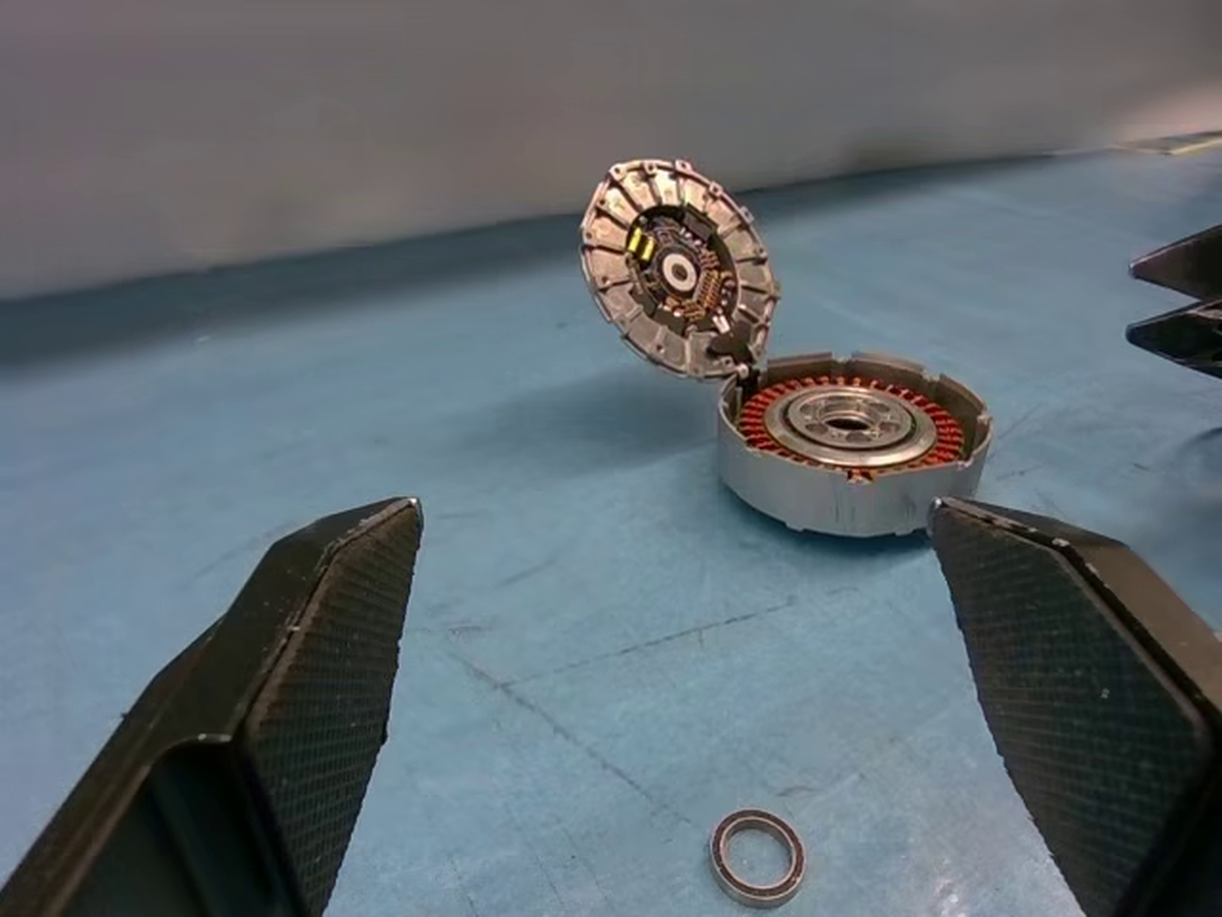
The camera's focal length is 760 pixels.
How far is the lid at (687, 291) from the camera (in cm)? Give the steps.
Real size ≈ 9.2 cm
Edge pixels: (630, 163), (724, 374)
Size in pixels = √((724 - 630)² + (374 - 163)²) = 231 px
Distance = focal length · real size / size in pixels = 760 · 9.2 / 231 = 30.3 cm
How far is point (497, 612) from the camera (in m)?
0.235
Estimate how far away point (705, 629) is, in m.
0.228
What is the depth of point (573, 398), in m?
0.355
